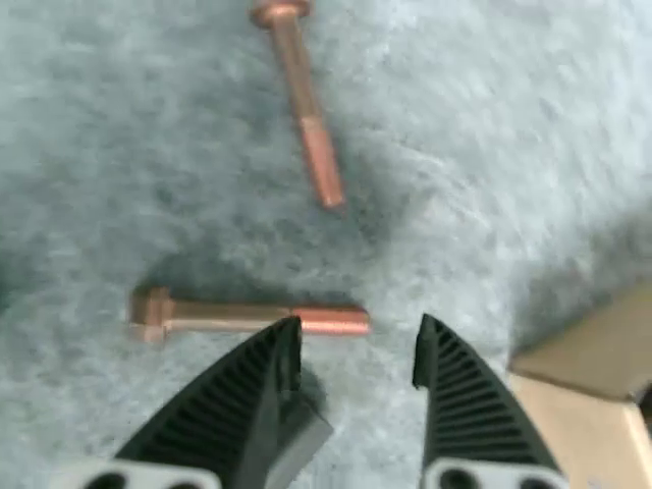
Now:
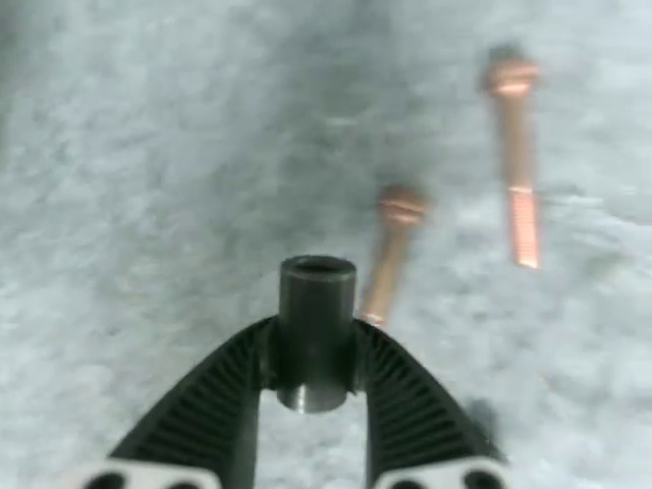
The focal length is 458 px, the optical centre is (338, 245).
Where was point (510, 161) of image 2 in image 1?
[299, 96]
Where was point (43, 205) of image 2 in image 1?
out of view
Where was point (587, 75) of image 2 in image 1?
[367, 5]
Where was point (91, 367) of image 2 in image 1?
out of view
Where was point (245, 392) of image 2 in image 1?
on the gripper
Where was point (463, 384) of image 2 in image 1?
hidden
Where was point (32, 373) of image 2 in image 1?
out of view
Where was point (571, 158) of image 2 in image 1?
[363, 91]
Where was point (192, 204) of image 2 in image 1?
out of view
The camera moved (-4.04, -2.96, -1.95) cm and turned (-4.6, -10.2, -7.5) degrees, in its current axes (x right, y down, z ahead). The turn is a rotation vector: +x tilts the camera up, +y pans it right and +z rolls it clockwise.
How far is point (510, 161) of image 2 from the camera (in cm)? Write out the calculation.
Match in image 1: (299, 96)
Lens distortion: small
Without the rotation = (299, 96) rotated by (4.6, 10.2, 7.5) degrees = (404, 55)
Disparity in x = 404 - 510 = -106 px
Pixels from centre = 404 - 338 = 66 px
Depth = (focal length * move right - pixels from centre * move ahead) / disparity = (458 * (-4.04) - 66 * (-1.95)) / (-106) = (-1850.32 - (-128.7)) / (-106) = -1721.62 / (-106) = 16.2 cm
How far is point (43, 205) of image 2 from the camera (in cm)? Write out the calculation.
Match in image 1: out of view, so can't triangulate
Depth by eye ≈ 14.8 cm
